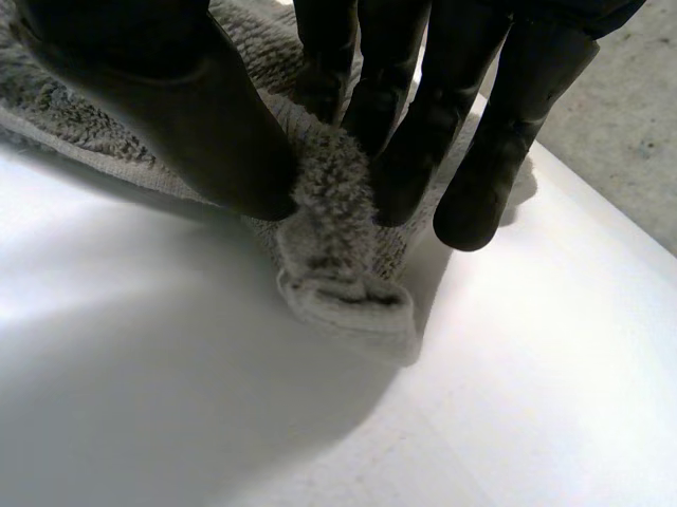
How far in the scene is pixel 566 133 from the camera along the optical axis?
0.56 m

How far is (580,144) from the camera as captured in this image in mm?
551

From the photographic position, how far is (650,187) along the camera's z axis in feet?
1.68

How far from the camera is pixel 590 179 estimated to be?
549 mm

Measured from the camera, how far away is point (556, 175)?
512 millimetres

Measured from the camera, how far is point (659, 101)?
49.1cm

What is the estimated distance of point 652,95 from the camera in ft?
1.62

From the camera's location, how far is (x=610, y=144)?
529 millimetres

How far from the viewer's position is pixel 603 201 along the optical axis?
52.9 cm
